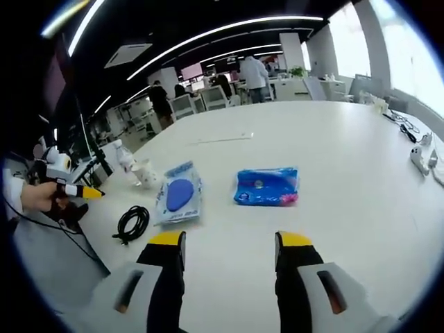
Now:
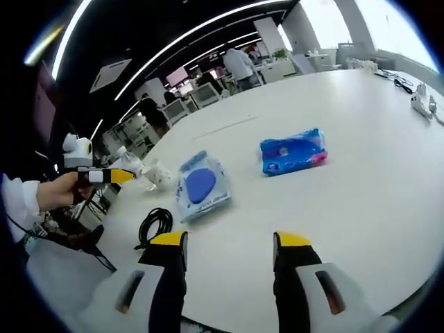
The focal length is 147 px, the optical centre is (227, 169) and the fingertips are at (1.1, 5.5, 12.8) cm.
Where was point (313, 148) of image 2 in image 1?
[287, 188]
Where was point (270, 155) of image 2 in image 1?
[245, 184]
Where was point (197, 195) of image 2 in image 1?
[173, 204]
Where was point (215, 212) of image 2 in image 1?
[184, 224]
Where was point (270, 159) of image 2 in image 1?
[245, 188]
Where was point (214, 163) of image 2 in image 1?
[195, 177]
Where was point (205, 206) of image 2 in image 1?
[176, 217]
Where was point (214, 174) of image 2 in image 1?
[192, 188]
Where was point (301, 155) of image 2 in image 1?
[274, 191]
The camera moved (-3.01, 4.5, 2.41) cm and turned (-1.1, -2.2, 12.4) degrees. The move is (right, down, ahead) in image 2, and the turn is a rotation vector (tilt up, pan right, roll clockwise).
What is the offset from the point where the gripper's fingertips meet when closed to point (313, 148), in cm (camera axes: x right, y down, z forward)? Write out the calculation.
Same point in image 1: (287, 188)
Lens distortion: too large to triangulate
Estimated depth: about 24.7 cm
Right of the camera: about 16.6 cm
Down from the camera: about -4.0 cm
From the fingertips = (right, down, depth) - fingertips = (16.6, -4.0, 24.7) - (1.1, 5.5, 12.8) = (15.5, -9.5, 11.9) cm
Between the fingers? no
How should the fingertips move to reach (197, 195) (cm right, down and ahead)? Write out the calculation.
Same point in image 1: (173, 204)
Lens distortion: too large to triangulate
Estimated depth: about 30.5 cm
Right of the camera: about -6.4 cm
Down from the camera: about 5.6 cm
From the fingertips = (right, down, depth) - fingertips = (-6.4, 5.6, 30.5) - (1.1, 5.5, 12.8) = (-7.5, 0.1, 17.7) cm
Between the fingers? no
